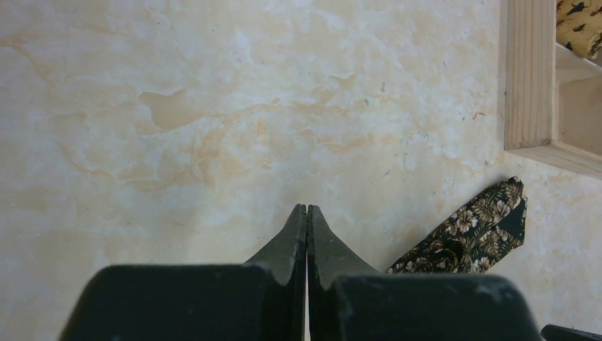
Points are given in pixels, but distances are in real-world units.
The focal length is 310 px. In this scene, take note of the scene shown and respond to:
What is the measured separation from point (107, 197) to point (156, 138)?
0.159ft

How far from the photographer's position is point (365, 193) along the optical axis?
0.898ft

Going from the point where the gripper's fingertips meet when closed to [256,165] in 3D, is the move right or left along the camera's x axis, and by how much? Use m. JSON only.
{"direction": "left", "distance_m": 0.038}

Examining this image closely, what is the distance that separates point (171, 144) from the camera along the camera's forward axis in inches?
8.40

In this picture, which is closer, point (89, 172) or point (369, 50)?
point (89, 172)

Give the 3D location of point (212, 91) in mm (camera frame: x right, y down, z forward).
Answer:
(-70, -59, 228)

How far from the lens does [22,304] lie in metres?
0.175

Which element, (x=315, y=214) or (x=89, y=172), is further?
(x=89, y=172)

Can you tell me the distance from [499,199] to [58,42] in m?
0.403

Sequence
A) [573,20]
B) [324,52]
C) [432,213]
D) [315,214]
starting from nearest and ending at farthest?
[315,214], [324,52], [432,213], [573,20]

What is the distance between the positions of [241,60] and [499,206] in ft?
0.979

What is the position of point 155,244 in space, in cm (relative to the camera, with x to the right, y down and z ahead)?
(-10.1, 5.0, 20.4)

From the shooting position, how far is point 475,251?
313 millimetres

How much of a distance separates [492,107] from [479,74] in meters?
0.041

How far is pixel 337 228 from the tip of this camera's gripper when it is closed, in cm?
11.8

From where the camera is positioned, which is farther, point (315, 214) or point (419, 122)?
point (419, 122)

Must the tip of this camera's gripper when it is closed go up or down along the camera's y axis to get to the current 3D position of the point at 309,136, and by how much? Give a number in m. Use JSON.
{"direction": "up", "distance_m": 0.048}

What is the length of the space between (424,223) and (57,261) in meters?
0.290

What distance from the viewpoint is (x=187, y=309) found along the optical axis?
1.27 inches

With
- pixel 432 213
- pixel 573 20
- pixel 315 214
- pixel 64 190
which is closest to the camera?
pixel 315 214

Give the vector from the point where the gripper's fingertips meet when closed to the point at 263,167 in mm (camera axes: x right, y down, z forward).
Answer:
(-33, -22, 89)

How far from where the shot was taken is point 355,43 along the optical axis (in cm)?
28.3

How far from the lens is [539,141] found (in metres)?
0.321

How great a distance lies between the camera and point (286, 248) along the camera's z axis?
0.093 m

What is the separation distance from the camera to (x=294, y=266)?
8.0 centimetres

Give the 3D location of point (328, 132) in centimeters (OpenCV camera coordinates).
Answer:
(1.9, -3.3, 26.4)

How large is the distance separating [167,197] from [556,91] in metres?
0.484
